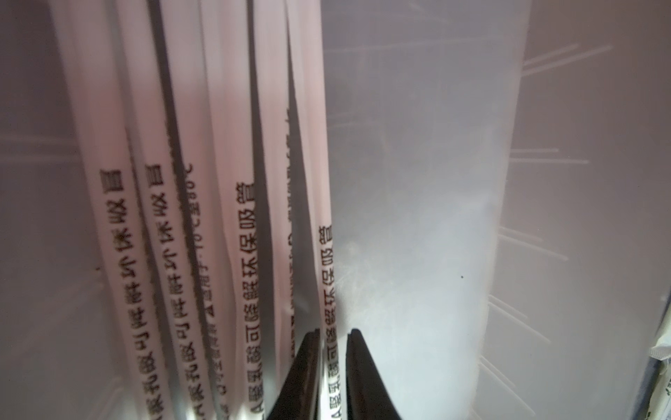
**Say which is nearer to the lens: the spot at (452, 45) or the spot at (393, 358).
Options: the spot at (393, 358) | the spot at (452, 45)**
the spot at (452, 45)

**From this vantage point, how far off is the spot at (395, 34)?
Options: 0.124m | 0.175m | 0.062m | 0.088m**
0.088m

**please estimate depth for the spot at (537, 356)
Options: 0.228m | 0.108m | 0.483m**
0.108m

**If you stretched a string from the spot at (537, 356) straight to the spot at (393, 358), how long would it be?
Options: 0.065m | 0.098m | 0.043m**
0.065m

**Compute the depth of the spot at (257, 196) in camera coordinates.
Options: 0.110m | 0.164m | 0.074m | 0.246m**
0.074m

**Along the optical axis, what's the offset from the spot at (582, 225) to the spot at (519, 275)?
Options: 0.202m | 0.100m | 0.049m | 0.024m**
0.024m

